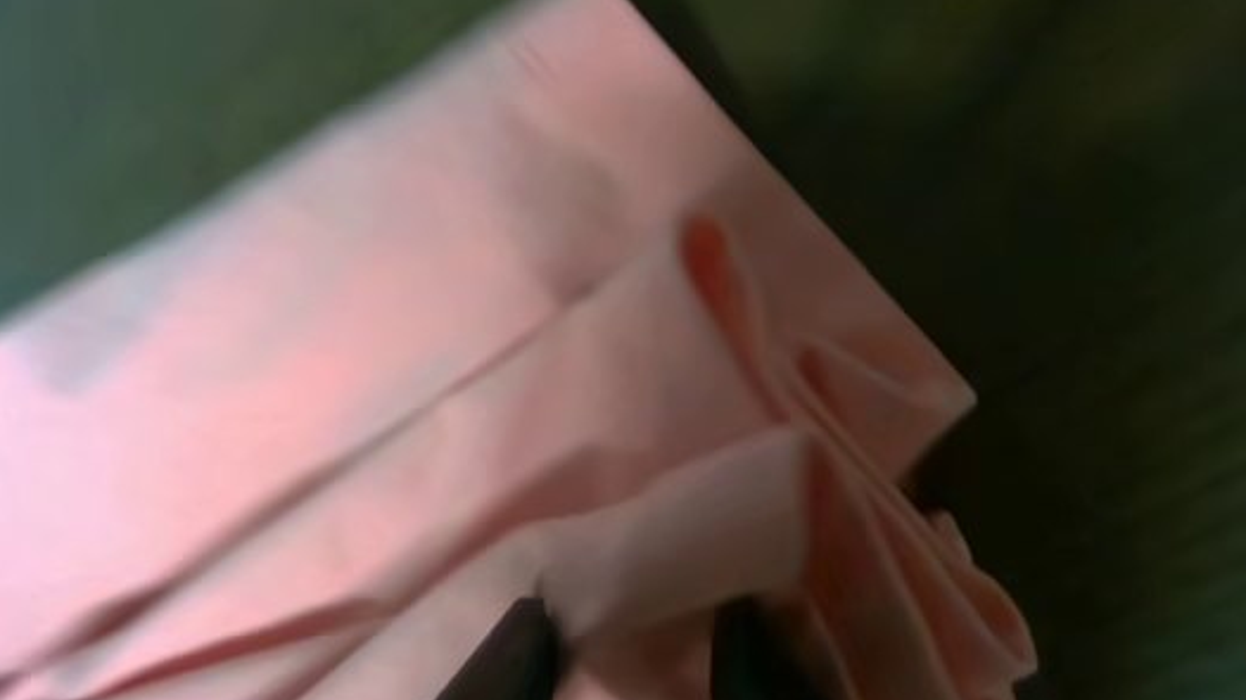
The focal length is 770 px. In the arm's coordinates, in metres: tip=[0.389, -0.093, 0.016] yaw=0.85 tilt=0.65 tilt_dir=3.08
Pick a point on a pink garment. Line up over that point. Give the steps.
Pink garment: at (509, 359)
Where the gripper would land: (690, 622)
Error right in the picture ≈ -0.034 m
Error up in the picture ≈ 0.040 m
Picture right, in the arm's axes = (cos(yaw), sin(yaw)) = (cos(0.85), sin(0.85)) = (0.660, 0.751)
Picture up, in the arm's axes = (-sin(yaw), cos(yaw)) = (-0.751, 0.660)
Move = error right × picture right + error up × picture up = -0.034 × (0.660, 0.751) + 0.040 × (-0.751, 0.660) = (-0.052, 0.001) m
Target = tip + move = (0.389, -0.093) + (-0.052, 0.001) = (0.337, -0.092) m
Distance to move = √((-0.052)² + 0.001²) = 0.052 m
Lined up before moving (within 0.02 m)? 0.052 ≥ 0.02, so no
